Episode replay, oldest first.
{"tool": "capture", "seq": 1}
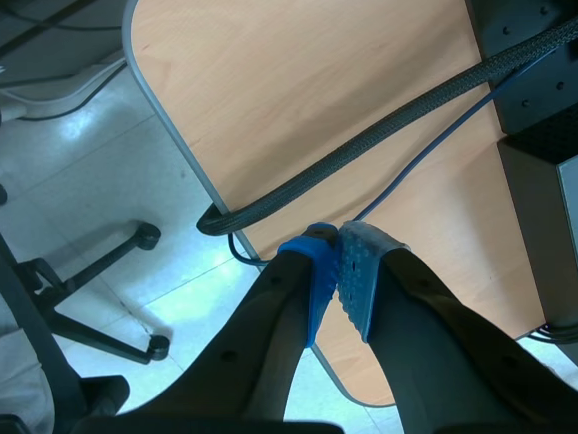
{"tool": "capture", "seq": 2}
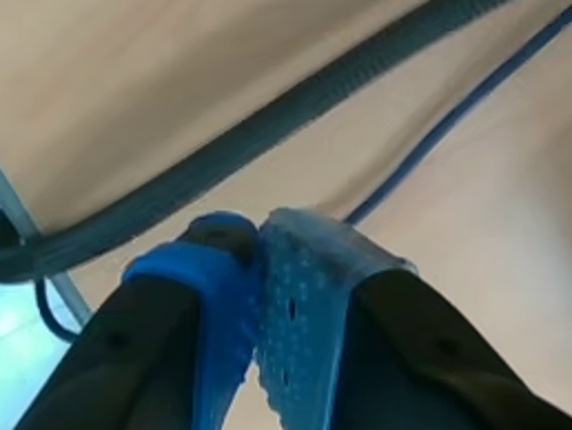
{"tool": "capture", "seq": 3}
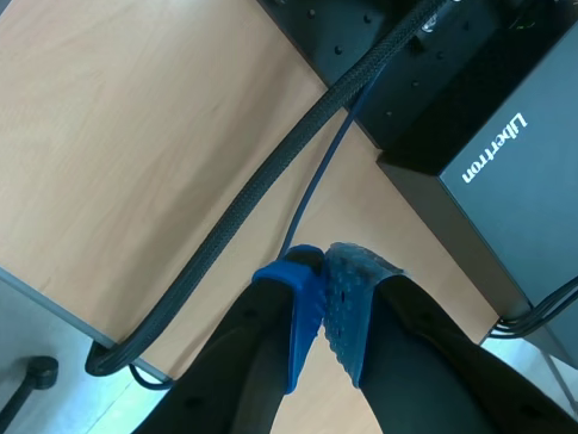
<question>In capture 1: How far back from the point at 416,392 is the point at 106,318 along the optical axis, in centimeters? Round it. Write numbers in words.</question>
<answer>One hundred fourteen centimetres</answer>
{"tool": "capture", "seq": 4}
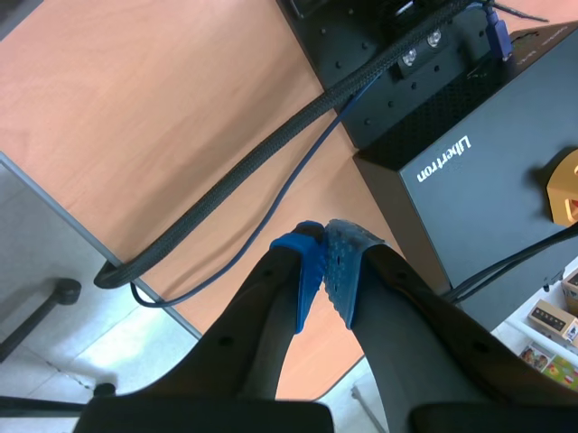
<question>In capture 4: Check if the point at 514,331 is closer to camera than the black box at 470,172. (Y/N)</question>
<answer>N</answer>
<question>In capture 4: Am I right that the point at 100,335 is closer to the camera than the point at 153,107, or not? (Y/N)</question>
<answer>N</answer>
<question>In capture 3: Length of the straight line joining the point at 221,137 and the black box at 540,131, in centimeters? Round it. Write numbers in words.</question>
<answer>Twenty-one centimetres</answer>
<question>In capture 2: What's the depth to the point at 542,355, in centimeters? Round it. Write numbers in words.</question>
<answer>Forty centimetres</answer>
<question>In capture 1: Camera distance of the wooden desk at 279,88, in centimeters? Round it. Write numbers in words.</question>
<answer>Thirty centimetres</answer>
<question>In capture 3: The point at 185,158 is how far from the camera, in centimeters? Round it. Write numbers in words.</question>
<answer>Thirty-one centimetres</answer>
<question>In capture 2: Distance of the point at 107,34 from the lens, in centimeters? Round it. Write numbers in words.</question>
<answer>Thirty-one centimetres</answer>
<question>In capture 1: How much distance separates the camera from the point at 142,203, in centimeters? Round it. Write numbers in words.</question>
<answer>One hundred ten centimetres</answer>
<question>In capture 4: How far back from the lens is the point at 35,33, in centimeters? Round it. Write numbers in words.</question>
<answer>Twenty-four centimetres</answer>
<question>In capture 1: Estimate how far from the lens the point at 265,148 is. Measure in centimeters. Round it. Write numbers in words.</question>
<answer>Thirty-two centimetres</answer>
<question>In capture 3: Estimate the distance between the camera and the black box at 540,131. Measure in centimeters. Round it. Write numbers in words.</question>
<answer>Thirty-two centimetres</answer>
